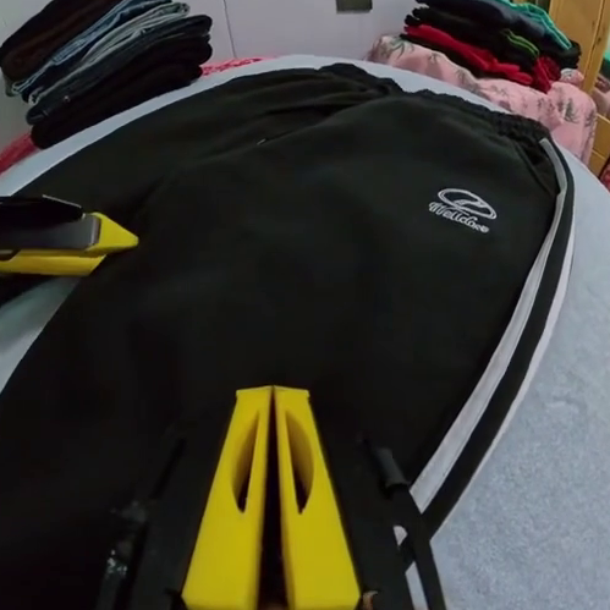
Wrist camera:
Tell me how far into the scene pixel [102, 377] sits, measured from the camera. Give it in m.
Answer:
0.166 m or so.
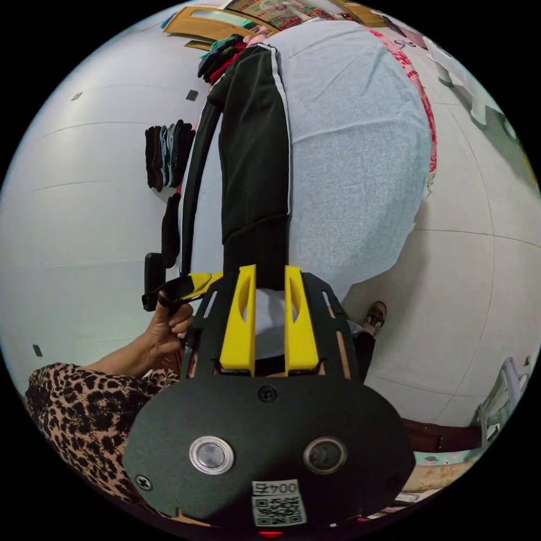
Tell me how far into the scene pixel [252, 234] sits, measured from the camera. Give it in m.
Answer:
0.191 m or so.
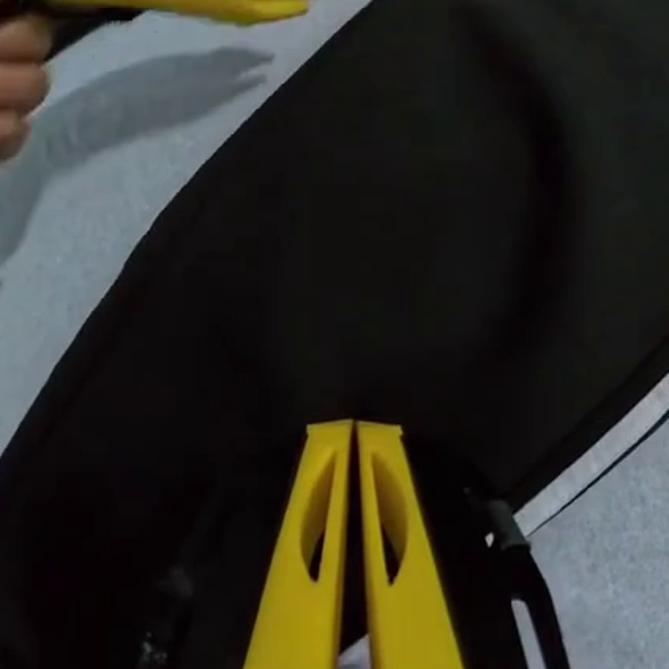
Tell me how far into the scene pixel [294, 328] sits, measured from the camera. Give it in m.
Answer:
0.172 m or so.
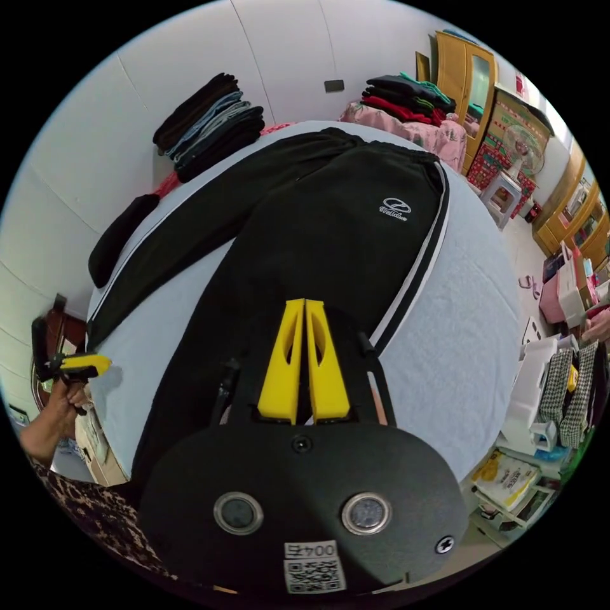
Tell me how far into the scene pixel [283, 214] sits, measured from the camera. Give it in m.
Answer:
0.248 m or so.
